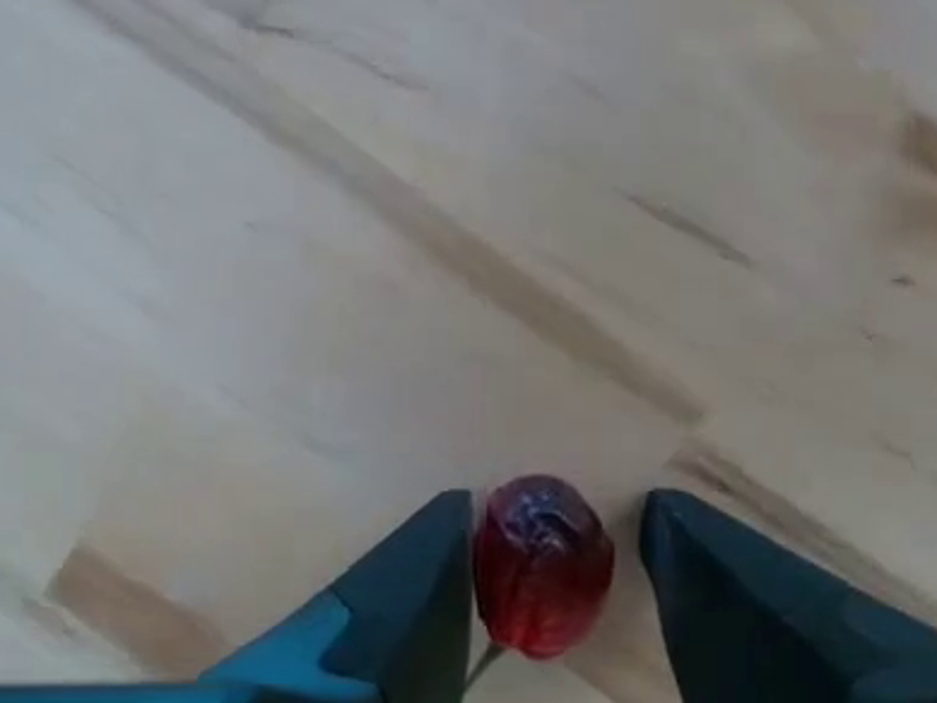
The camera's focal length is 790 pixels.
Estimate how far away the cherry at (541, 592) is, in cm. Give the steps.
True size ≈ 2.3 cm
Edges: (538, 659), (548, 474)
Apparent size = √((548 - 538)² + (659 - 474)²) = 185 px
Depth = focal length · true size / apparent size = 790 · 2.3 / 185 = 9.8 cm
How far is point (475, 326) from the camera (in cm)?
10.2
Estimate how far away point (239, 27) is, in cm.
9.5
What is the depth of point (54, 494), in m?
0.112
